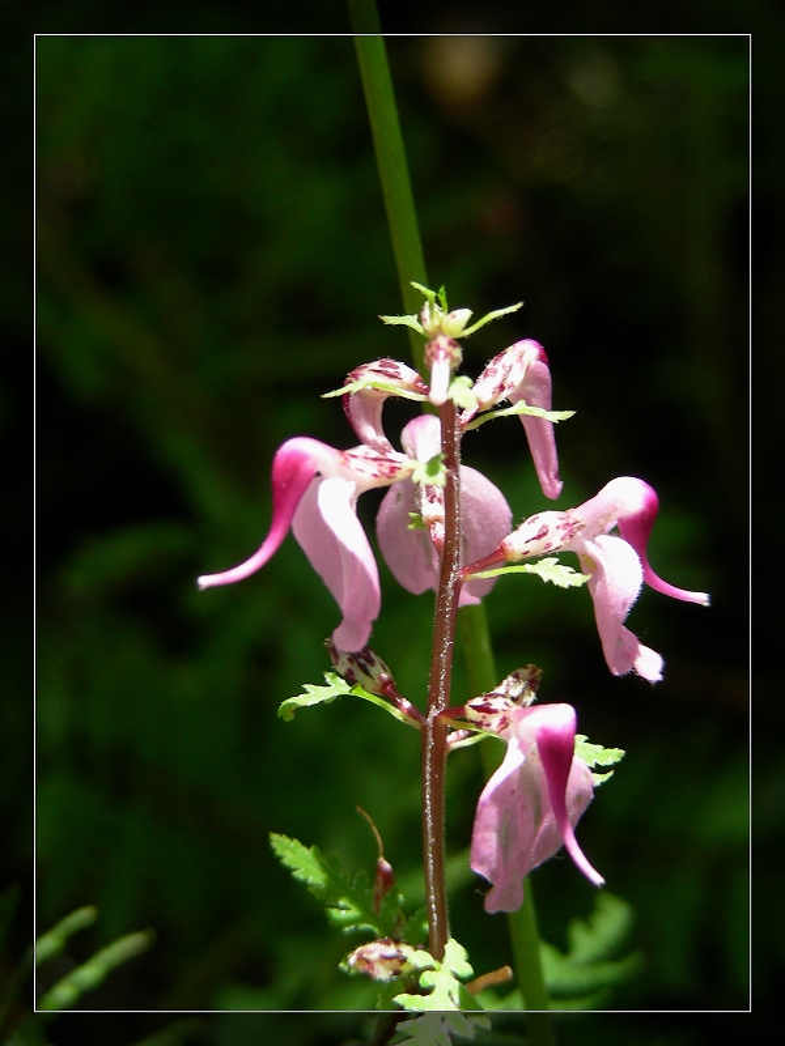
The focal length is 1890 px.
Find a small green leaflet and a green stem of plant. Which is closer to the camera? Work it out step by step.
Small green leaflet: at (331, 694), depth ≈ 18.0 cm
Green stem of plant: at (489, 764), depth ≈ 20.3 cm
Compare the depths: 18.0 < 20.3
Closer: small green leaflet
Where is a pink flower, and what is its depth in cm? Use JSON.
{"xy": [530, 803], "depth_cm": 17.9}
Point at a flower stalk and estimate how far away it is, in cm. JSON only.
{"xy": [442, 691], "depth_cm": 18.1}
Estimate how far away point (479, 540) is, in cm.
19.8
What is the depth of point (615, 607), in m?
0.18
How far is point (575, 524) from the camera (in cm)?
18.7
